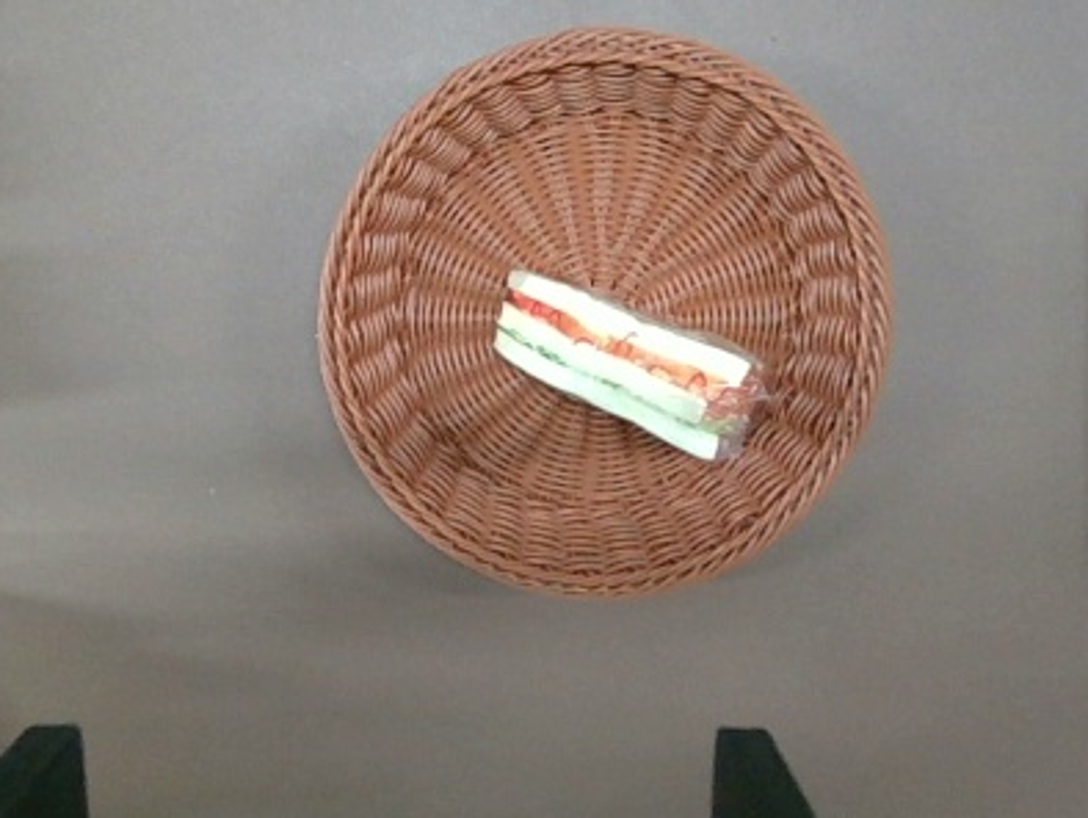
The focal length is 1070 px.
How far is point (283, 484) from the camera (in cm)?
62.8
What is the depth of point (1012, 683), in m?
0.64
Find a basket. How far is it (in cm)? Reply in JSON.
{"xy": [642, 167], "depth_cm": 57.8}
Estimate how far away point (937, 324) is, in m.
0.60
